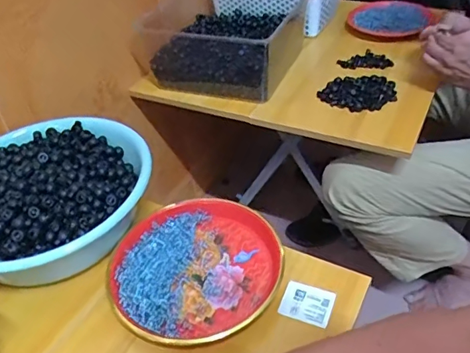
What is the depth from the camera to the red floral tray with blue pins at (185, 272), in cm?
61.9
